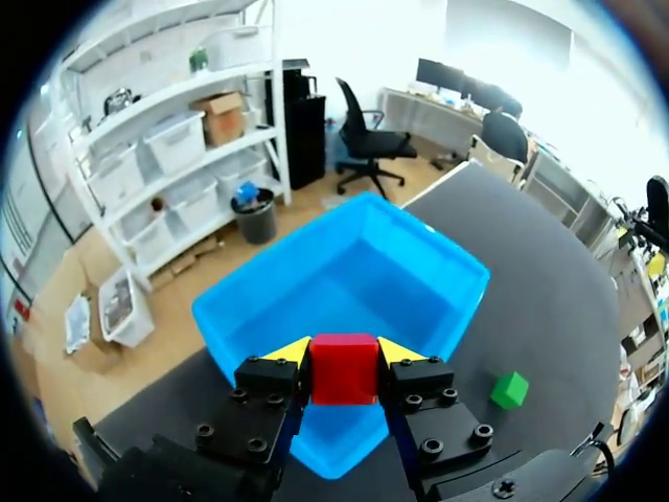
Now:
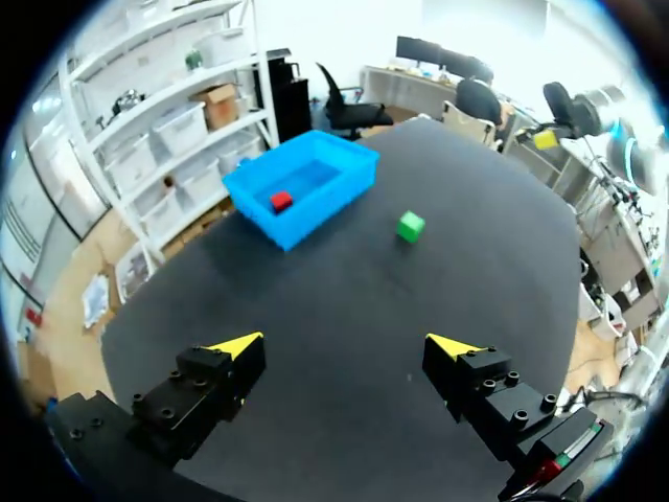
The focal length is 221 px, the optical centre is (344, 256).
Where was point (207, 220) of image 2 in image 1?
[201, 250]
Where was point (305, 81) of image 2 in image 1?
[323, 98]
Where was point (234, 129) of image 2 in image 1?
[238, 147]
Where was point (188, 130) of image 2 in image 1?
[183, 144]
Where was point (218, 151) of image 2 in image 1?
[218, 171]
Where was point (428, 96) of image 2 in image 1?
[449, 126]
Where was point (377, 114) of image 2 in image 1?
[401, 144]
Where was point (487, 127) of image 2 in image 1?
[516, 167]
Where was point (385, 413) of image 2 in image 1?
out of view
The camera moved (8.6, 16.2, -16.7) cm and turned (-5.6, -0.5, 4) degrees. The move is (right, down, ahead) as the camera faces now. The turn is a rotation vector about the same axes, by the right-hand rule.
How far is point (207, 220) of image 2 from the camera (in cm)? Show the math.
Match in image 1: (201, 250)
Lens distortion: too large to triangulate
Depth by eye ≈ 129.0 cm
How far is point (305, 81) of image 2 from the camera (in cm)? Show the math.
Match in image 1: (323, 98)
Lens distortion: too large to triangulate
Depth by eye ≈ 128.6 cm
